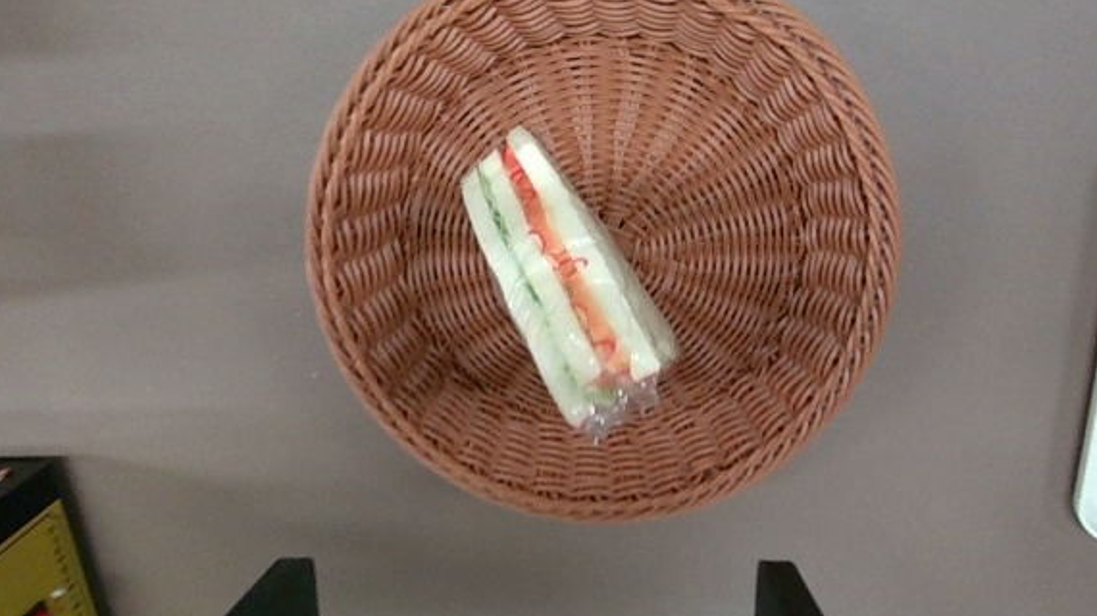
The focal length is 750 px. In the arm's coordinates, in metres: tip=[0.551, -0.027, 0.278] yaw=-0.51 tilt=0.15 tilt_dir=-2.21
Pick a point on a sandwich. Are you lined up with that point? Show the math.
Sandwich: at (564, 295)
Where the gripper would land: (573, 339)
Gap right in the picture ≈ -0.004 m
Gap up in the picture ≈ 0.015 m
Picture right, in the arm's axes = (cos(yaw), sin(yaw)) = (cos(-0.51), sin(-0.51)) = (0.873, -0.488)
Picture up, in the arm's axes = (-sin(yaw), cos(yaw)) = (0.488, 0.873)
Move = gap right × picture right + gap up × picture up = -0.004 × (0.873, -0.488) + 0.015 × (0.488, 0.873) = (0.004, 0.015) m
New position = tip + move = (0.551, -0.027) + (0.004, 0.015) = (0.555, -0.012) m
Length of the move = √(0.004² + 0.015²) = 0.016 m
Lined up (within 0.02 m)? 0.016 < 0.02, so yes
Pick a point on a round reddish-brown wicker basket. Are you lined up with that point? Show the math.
Round reddish-brown wicker basket: at (786, 151)
Where the gripper would land: (573, 339)
Gap right in the picture ≈ 0.108 m
Gap up in the picture ≈ 0.069 m
Picture right, in the arm's axes = (cos(yaw), sin(yaw)) = (cos(-0.51), sin(-0.51)) = (0.873, -0.488)
Picture up, in the arm's axes = (-sin(yaw), cos(yaw)) = (0.488, 0.873)
Move = gap right × picture right + gap up × picture up = 0.108 × (0.873, -0.488) + 0.069 × (0.488, 0.873) = (0.128, 0.008) m
New position = tip + move = (0.551, -0.027) + (0.128, 0.008) = (0.679, -0.019) m
Length of the move = √(0.128² + 0.008²) = 0.128 m
Lined up (within 0.02 m)? 0.128 ≥ 0.02, so no
